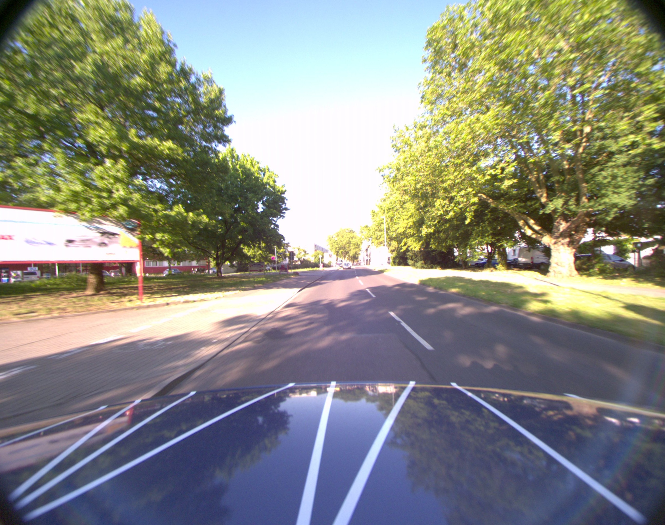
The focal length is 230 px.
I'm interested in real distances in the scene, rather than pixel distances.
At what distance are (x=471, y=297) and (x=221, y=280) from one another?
1873 centimetres

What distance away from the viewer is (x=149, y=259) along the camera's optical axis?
1064 cm

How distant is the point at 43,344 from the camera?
508 centimetres

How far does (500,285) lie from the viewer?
1126cm

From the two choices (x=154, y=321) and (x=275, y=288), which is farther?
(x=275, y=288)

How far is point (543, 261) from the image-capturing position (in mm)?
23454

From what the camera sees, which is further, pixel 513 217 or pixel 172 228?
pixel 513 217

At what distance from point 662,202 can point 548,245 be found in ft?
22.9

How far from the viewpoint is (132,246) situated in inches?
338

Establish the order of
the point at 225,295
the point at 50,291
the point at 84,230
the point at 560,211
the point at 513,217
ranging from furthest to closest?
the point at 513,217
the point at 560,211
the point at 50,291
the point at 225,295
the point at 84,230

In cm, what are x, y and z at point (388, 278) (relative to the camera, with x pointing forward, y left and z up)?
(1985, -462, -117)

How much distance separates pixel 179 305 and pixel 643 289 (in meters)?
19.0

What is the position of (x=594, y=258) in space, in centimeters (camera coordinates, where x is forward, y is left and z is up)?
(1696, -1890, 49)

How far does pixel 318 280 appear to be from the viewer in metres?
22.1

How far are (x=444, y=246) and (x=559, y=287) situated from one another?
18.5 m

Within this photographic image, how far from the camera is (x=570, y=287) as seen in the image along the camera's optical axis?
1073 centimetres

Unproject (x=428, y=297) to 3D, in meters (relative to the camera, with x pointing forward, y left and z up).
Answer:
(10.10, -4.09, -1.39)

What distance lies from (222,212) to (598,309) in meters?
15.7

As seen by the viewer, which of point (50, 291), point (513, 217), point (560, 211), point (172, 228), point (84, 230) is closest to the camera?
point (84, 230)

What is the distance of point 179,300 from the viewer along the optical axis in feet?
32.9

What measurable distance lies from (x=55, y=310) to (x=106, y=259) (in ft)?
8.31

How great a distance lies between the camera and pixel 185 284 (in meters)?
16.5

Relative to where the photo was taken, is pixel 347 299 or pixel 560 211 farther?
pixel 560 211
